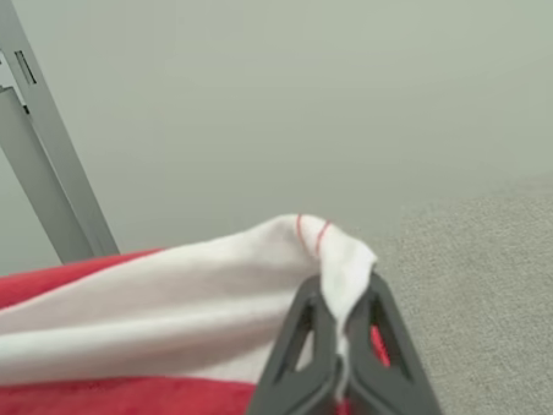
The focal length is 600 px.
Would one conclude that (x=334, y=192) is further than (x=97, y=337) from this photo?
Yes

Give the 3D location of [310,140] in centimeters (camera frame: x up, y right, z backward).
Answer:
(7.6, 4.0, -70.2)

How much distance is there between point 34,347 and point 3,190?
0.668 m

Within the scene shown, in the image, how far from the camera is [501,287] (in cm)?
31.8

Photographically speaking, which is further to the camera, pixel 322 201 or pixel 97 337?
pixel 322 201

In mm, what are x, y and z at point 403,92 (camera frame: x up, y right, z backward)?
(129, 144, -683)

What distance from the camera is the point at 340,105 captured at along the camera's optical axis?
0.687m

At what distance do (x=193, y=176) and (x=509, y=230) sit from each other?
0.423 meters

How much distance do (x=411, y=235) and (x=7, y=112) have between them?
494 millimetres

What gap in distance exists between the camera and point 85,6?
63.7cm

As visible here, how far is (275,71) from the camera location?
2.191 feet

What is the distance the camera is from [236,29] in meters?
0.649

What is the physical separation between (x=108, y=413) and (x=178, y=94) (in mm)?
591

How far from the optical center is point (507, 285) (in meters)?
0.317

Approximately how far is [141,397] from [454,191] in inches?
26.32

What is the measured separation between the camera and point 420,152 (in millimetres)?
713

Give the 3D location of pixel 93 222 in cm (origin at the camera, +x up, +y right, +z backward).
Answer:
(-1.9, -21.5, -73.7)

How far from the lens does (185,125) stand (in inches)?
27.15

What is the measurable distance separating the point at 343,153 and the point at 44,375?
61.6cm

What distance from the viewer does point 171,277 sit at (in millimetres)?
109
